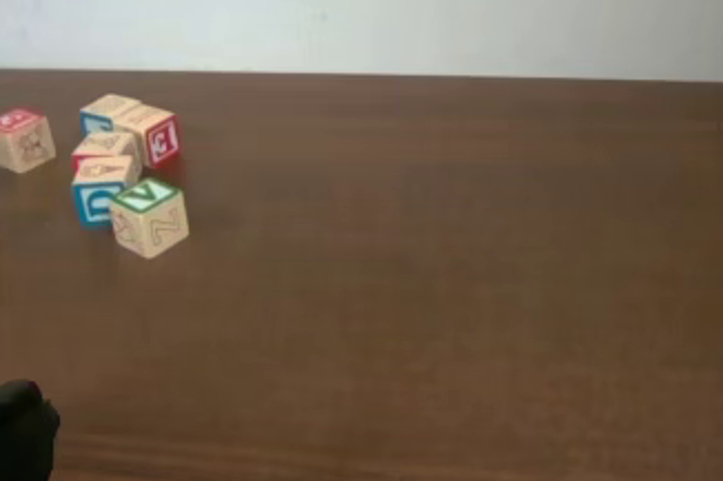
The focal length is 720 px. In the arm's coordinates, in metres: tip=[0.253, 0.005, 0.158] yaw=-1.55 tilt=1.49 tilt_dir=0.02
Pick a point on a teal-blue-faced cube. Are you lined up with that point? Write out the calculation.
Teal-blue-faced cube: pixel (98, 196)
Where the gripper would land, going straight down: below the picture
Gap right in the picture ≈ -0.173 m
Gap up in the picture ≈ 0.289 m
Picture right, in the arm's axes = (cos(yaw), sin(yaw)) = (cos(-1.55), sin(-1.55)) = (0.021, -1.000)
Picture up, in the arm's axes = (-sin(yaw), cos(yaw)) = (1.000, 0.021)
Move = gap right × picture right + gap up × picture up = -0.173 × (0.021, -1.000) + 0.289 × (1.000, 0.021) = (0.285, 0.179) m
New position = tip + move = (0.253, 0.005) + (0.285, 0.179) = (0.538, 0.184) m
Distance to move = √(0.285² + 0.179²) = 0.337 m
Lined up (within 0.02 m)? 0.337 ≥ 0.02, so no
